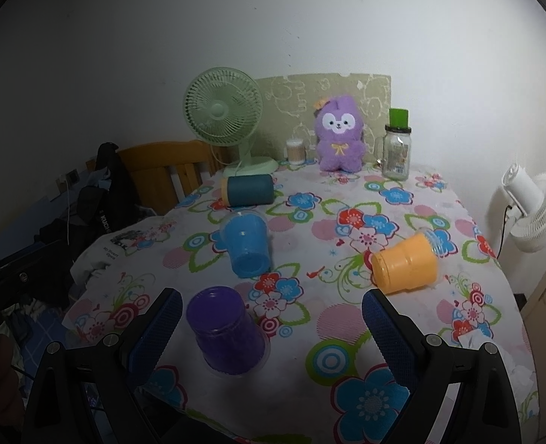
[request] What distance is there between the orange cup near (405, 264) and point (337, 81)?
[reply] 58.1 cm
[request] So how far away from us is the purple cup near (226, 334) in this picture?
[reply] 16.8 cm
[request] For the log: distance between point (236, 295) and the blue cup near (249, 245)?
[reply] 11.1 cm
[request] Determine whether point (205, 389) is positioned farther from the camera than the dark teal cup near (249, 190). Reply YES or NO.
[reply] NO
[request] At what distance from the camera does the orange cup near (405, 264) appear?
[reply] 23.2 cm
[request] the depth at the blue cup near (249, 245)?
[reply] 29.9 cm
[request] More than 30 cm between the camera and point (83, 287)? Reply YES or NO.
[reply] YES
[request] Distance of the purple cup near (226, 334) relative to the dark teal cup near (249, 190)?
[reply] 35.4 cm
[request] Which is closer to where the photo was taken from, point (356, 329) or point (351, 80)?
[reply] Point (356, 329)
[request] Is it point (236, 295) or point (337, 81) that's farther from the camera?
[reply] Point (337, 81)
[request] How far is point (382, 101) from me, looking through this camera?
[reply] 56.5 cm
